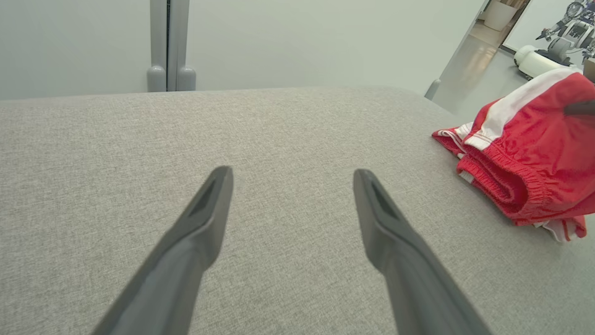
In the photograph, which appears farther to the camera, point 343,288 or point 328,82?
point 328,82

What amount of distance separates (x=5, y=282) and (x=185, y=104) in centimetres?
24.1

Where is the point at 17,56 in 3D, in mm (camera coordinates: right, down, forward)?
(-515, -203, 506)

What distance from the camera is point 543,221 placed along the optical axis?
0.348m

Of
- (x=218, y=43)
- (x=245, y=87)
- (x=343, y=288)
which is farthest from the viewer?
(x=245, y=87)

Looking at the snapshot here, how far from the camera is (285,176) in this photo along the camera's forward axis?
288mm

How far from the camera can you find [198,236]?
0.076 metres

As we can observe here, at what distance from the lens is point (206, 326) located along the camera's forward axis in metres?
0.174

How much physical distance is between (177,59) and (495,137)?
63.6cm

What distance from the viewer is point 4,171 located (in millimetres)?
206

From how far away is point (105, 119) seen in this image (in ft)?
0.939

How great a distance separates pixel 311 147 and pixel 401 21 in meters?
0.786

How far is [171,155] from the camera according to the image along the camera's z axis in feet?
0.881

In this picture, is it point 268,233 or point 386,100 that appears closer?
point 268,233

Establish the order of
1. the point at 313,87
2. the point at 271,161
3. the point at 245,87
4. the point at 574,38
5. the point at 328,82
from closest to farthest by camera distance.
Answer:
the point at 271,161 → the point at 313,87 → the point at 245,87 → the point at 328,82 → the point at 574,38

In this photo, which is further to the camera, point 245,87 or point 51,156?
point 245,87

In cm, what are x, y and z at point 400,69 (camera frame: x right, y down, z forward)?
(36.5, -35.0, 107.2)

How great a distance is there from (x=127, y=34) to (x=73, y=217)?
53.0cm

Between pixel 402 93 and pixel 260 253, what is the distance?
1.621ft

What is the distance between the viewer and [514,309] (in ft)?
0.859

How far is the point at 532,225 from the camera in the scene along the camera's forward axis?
1.193 ft

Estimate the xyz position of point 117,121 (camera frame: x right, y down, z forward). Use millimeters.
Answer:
(-180, -46, 289)
